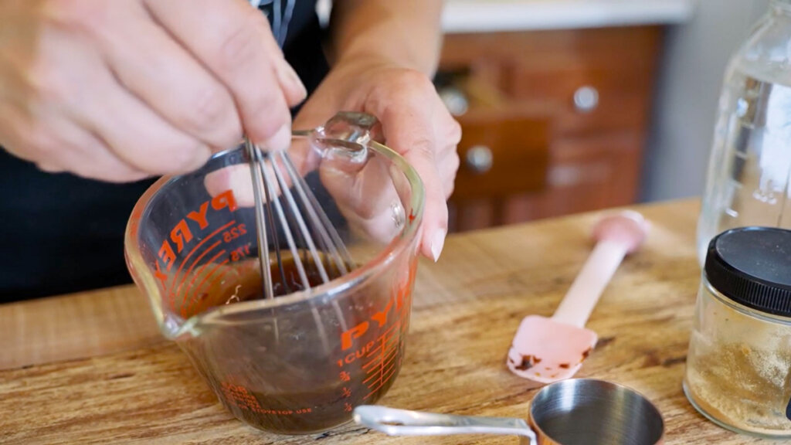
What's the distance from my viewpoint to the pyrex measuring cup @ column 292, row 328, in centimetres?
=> Estimated at 37 cm.
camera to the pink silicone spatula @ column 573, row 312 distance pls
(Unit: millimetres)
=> I'd say 469 mm.
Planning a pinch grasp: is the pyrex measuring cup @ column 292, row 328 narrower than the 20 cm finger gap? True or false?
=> true
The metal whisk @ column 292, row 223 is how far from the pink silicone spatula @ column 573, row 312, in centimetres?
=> approx 12 cm
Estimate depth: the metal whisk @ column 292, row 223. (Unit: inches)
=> 17 in or so.
